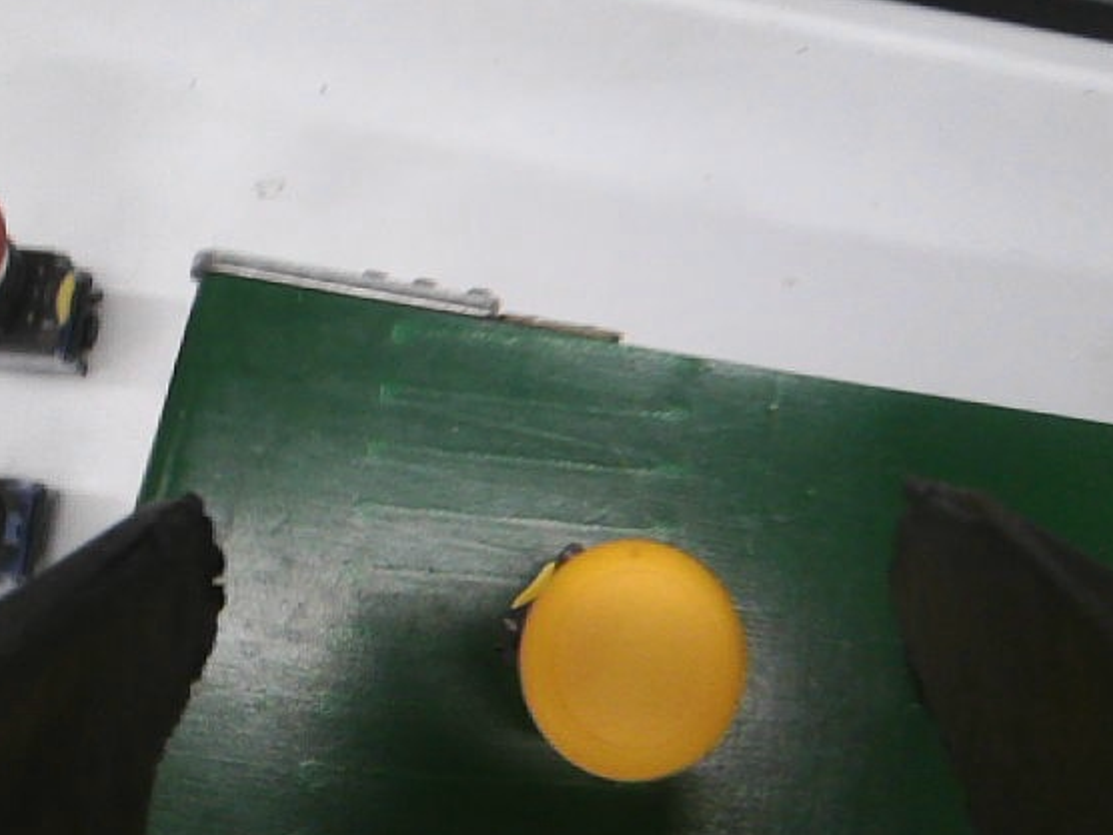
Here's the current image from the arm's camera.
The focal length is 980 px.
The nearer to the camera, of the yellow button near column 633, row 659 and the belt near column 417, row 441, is the yellow button.
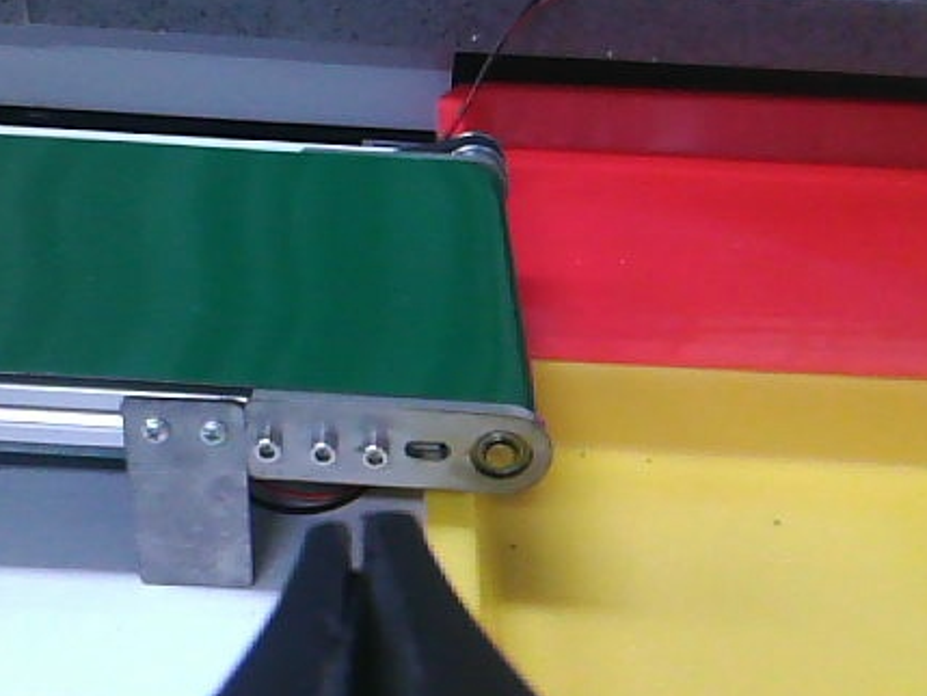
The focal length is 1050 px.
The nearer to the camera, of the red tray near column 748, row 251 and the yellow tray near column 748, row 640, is the yellow tray.
